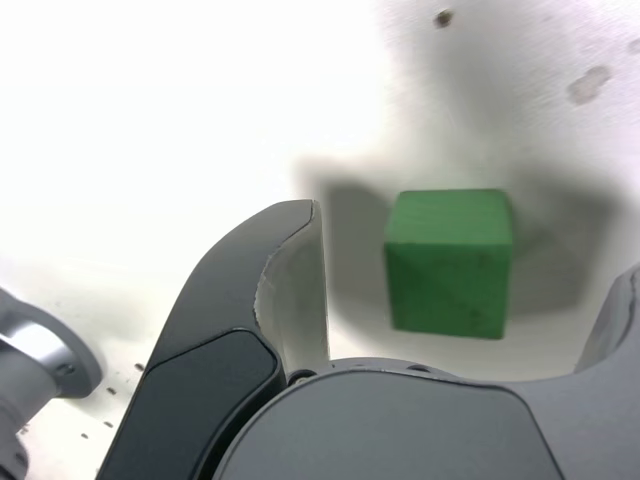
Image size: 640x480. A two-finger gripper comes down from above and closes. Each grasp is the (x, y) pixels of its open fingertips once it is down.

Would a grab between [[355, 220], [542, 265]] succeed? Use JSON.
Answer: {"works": true}

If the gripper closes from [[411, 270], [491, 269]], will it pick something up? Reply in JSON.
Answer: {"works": false, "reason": "too_narrow"}

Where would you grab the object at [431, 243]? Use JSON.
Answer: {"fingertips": [[370, 244], [535, 249]]}

